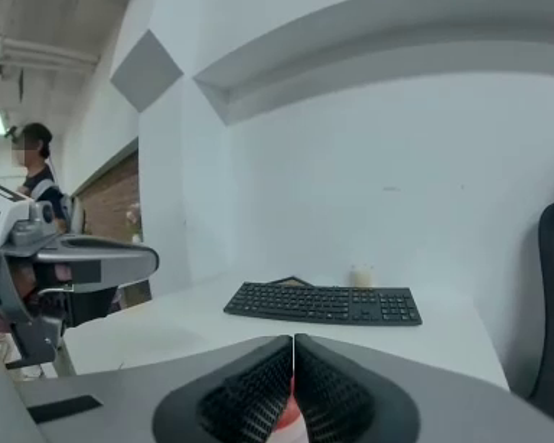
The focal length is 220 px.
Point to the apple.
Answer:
(286, 416)

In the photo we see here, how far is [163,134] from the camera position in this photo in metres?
0.790

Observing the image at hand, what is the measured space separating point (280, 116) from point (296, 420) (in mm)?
778

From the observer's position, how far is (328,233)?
2.106ft

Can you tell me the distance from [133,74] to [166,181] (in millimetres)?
500

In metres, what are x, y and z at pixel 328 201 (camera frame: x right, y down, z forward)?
(0.152, -0.060, 0.633)

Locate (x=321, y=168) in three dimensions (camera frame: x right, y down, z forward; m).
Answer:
(0.131, -0.161, 0.635)

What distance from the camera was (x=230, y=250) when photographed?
87.7 cm

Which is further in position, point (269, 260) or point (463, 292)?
point (269, 260)

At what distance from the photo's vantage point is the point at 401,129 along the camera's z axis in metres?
0.495

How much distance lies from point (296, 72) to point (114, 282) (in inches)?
29.90

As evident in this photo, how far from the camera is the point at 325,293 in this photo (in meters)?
0.520

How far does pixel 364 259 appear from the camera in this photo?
585mm

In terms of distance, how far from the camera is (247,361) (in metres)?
0.081

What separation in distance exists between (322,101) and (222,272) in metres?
0.697

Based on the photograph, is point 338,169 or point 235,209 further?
point 235,209

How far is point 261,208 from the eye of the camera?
0.775 metres

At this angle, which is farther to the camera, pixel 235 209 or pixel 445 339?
pixel 235 209
